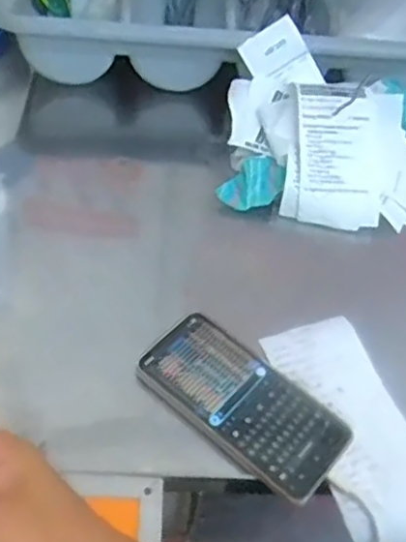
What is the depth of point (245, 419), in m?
0.555
